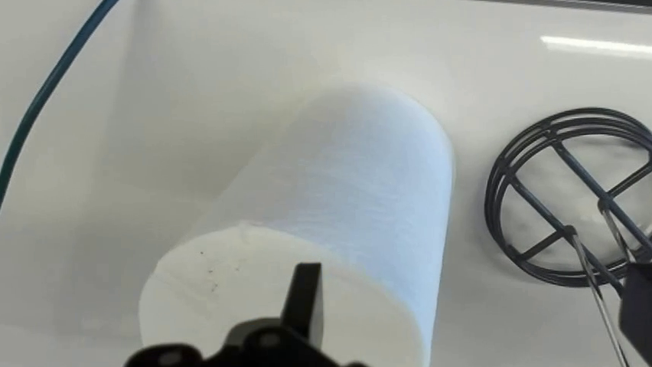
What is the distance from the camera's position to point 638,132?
1.470 feet

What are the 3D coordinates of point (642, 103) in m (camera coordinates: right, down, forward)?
(0.263, -0.066, 0.452)

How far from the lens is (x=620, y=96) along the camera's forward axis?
0.45 m

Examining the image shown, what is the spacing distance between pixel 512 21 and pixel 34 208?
0.52m

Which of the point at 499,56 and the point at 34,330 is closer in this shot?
the point at 499,56

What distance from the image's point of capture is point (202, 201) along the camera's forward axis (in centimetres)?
58.1

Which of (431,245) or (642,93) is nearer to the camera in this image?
(431,245)

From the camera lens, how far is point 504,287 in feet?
1.81

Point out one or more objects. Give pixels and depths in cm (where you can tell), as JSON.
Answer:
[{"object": "paper towel roll", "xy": [358, 166], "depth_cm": 32.6}, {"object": "teal cable", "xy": [8, 170]}]

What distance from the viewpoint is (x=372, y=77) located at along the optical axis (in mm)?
495

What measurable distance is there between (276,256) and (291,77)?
0.945 feet

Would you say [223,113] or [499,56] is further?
[223,113]

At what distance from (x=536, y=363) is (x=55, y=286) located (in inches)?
21.63

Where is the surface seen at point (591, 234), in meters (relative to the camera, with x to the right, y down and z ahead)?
(0.246, 0.047, 0.502)

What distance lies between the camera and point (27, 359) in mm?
732

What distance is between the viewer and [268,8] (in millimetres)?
490

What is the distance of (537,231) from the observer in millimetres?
513

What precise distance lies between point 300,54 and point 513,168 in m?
0.21
